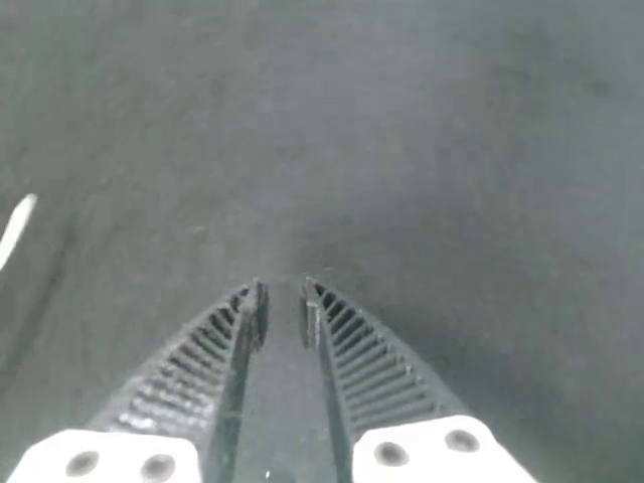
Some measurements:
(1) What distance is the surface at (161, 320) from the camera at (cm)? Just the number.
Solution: 15.3
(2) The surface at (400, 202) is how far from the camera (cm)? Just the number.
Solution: 16.2
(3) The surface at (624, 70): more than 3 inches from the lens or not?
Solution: yes
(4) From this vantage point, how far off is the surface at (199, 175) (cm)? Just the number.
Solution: 16.1
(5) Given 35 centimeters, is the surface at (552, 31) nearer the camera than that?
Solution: yes
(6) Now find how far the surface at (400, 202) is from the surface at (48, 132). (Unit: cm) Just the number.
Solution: 12.7
